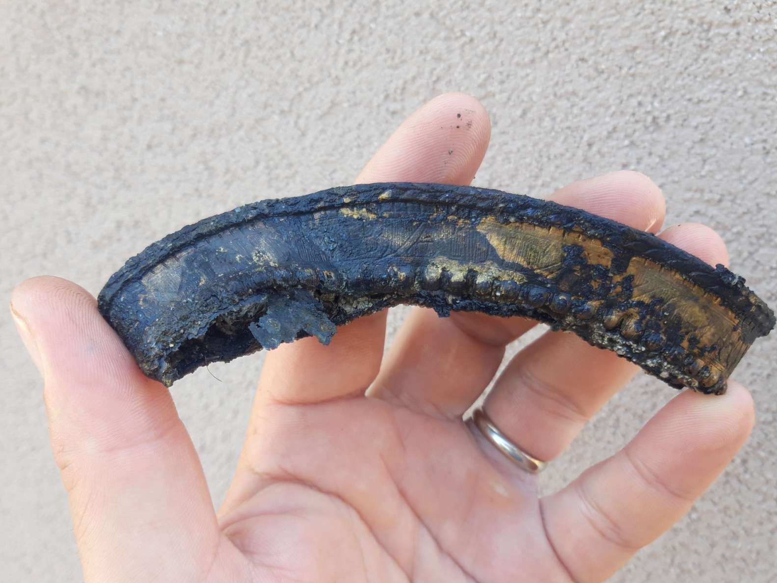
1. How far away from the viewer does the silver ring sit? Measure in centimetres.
21.1 cm.
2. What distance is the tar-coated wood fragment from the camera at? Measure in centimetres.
16.2 cm.
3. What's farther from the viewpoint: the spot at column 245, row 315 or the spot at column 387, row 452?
The spot at column 387, row 452.
